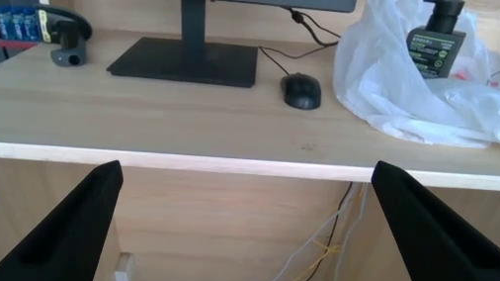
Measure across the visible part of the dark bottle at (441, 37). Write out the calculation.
True size ≈ 5.6 cm
Edges: (418, 27), (459, 46)
Apparent size = √((459 − 418)² + (46 − 27)²) = 45 px
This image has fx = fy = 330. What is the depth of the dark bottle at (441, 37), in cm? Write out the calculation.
Depth = focal length × true size ÷ apparent size = 330 × 5.6 ÷ 45 = 41.1 cm
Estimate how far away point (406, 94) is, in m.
0.400
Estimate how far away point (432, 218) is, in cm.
9.8
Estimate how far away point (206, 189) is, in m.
0.960
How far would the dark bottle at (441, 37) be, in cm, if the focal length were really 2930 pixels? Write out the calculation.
Depth = focal length × true size ÷ apparent size = 2930 × 5.6 ÷ 45 = 364.6 cm
